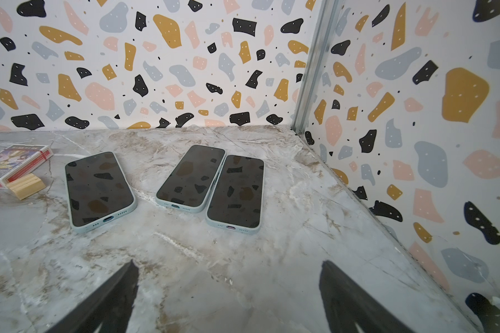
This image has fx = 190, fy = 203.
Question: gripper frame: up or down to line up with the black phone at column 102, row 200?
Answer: For pointing at the black phone at column 102, row 200, the required vertical shift in the gripper's own frame is down.

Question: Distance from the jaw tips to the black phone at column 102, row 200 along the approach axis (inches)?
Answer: 5.7 in from the fingertips.

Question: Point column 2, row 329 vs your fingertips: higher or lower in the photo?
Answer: Point column 2, row 329 is lower in the photo.

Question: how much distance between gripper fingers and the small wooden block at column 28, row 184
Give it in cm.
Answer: Roughly 32.9 cm.

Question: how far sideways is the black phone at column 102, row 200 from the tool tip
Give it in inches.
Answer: From here, 6.7 in to the left.

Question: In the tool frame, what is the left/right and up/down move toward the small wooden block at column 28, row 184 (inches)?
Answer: You'd move 11.0 in to the left and 2.1 in down.

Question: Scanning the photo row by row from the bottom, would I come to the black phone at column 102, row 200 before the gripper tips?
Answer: No.

